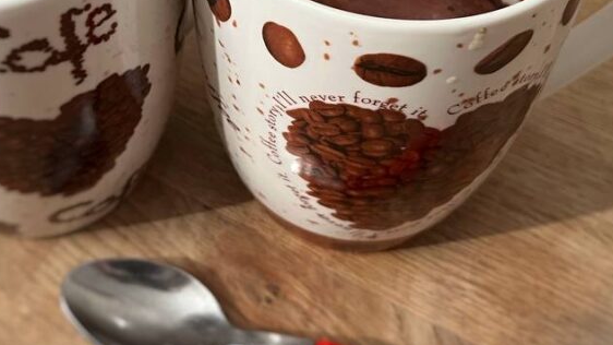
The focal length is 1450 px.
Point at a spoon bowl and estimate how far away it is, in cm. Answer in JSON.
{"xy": [147, 313], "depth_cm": 36.6}
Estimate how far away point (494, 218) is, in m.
0.386
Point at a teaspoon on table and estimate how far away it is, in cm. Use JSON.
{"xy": [203, 334], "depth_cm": 36.1}
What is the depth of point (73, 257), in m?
0.383
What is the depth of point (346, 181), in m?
0.339
